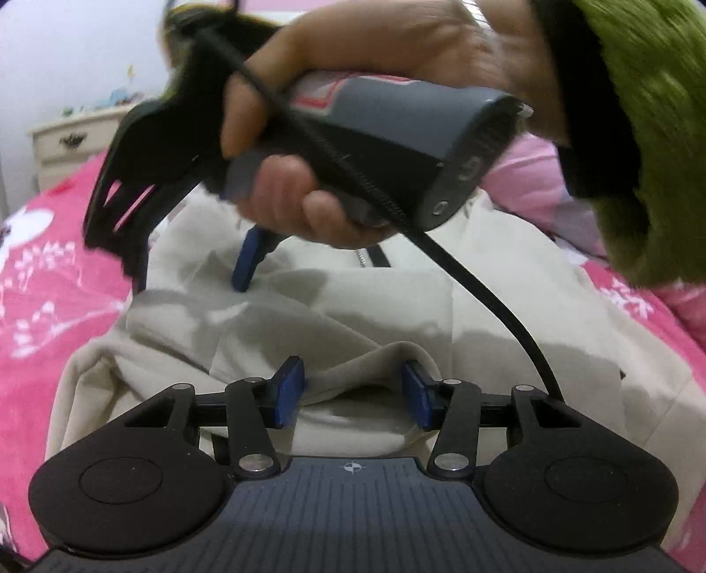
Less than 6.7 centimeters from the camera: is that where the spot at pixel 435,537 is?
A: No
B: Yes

B

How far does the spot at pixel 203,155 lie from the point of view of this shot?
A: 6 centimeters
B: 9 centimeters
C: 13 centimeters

C

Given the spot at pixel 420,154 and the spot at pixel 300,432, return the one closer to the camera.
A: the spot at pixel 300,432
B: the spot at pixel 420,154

B

